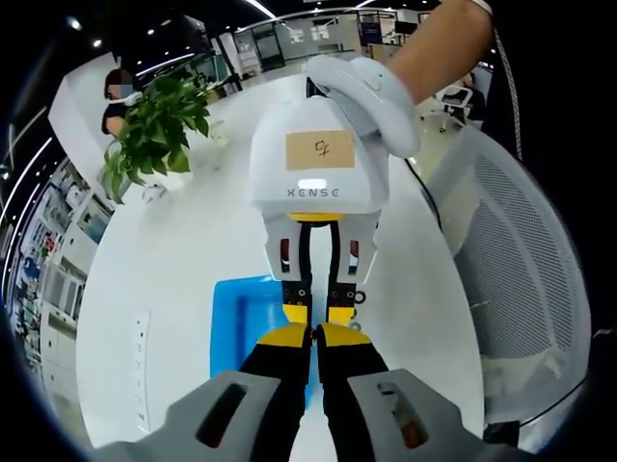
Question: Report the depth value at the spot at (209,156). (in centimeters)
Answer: roughly 60.3 centimeters

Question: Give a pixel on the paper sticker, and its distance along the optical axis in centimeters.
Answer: (318,150), 7.0 centimeters

